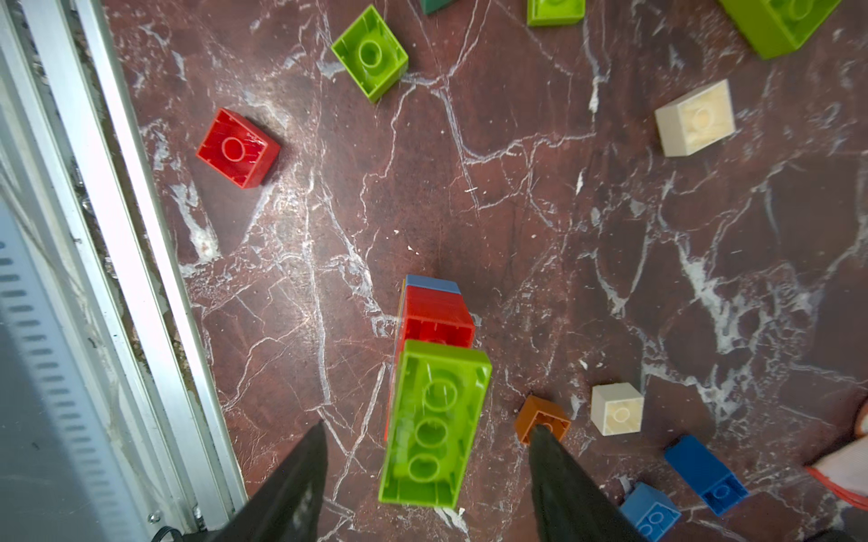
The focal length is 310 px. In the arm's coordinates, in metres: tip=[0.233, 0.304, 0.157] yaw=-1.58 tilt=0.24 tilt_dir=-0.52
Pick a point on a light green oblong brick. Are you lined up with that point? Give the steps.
Light green oblong brick: pixel (434, 422)
Where the gripper would land: (422, 398)
Offset right in the image ≈ 0.004 m
Offset up in the image ≈ -0.010 m
Image right, in the arm's axes = (cos(yaw), sin(yaw)) = (cos(-1.58), sin(-1.58)) = (-0.009, -1.000)
Image up, in the arm's axes = (-sin(yaw), cos(yaw)) = (1.000, -0.009)
Move = offset right × image right + offset up × image up = 0.004 × (-0.009, -1.000) + (-0.010) × (1.000, -0.009) = (-0.010, -0.004) m
New position = tip + move = (0.233, 0.304) + (-0.010, -0.004) = (0.223, 0.300) m
Length of the move = √((-0.010)² + (-0.004)²) = 0.011 m
Lined up (within 0.02 m)? 0.011 < 0.02, so yes
